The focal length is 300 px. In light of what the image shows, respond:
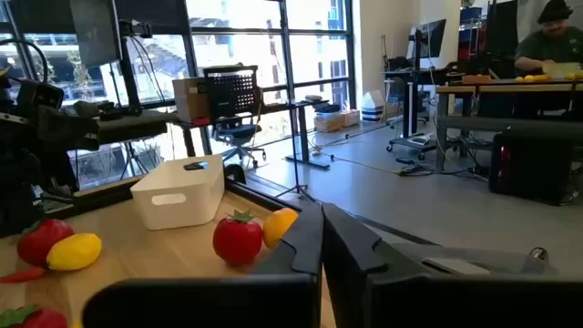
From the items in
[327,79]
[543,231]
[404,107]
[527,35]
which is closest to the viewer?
[543,231]

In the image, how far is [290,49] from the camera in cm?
438.9

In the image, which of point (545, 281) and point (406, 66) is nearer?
point (545, 281)

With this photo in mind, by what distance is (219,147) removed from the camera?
398.8 cm

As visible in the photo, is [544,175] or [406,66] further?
[406,66]

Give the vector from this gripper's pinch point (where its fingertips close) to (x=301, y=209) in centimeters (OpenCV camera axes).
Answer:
(-0.3, 5.9, 41.4)

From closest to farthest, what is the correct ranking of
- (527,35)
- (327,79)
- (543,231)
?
(543,231), (527,35), (327,79)

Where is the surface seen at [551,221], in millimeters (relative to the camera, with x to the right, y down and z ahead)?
(1770, 396, 2033)

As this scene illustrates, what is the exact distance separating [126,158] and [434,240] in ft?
10.007

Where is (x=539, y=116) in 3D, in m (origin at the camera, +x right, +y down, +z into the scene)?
(2.103, -0.423, 2.532)

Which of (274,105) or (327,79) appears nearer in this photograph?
(274,105)

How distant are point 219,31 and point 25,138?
3749 millimetres

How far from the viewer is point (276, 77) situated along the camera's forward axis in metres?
4.396

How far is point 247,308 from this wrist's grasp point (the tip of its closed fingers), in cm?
7.6

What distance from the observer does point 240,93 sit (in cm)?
258.3

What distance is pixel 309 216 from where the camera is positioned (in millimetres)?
90

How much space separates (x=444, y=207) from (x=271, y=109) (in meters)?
1.725

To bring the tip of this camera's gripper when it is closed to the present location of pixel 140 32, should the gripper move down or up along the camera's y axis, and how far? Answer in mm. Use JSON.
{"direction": "up", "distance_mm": 590}

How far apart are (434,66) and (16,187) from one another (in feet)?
13.650

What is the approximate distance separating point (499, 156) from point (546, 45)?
0.979 meters

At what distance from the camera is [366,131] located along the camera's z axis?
16.611 feet

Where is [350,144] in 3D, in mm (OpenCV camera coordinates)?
(799, -308, 4436)

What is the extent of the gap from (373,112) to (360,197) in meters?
2.902

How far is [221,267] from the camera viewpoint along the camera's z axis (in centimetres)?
40.7

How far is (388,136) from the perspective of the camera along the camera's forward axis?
4.696m

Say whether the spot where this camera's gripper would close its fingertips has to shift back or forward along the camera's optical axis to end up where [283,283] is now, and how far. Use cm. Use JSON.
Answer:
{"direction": "back", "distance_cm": 7.3}

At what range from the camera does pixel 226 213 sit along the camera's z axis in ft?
1.857
